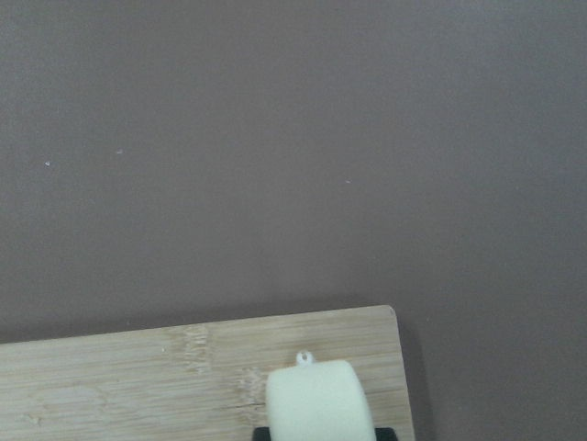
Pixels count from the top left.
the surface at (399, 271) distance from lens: 20.3 cm
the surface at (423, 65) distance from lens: 22.7 cm
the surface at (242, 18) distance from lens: 23.3 cm
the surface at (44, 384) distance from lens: 17.6 cm
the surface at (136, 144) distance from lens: 21.8 cm
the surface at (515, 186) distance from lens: 21.2 cm
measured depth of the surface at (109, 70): 22.7 cm
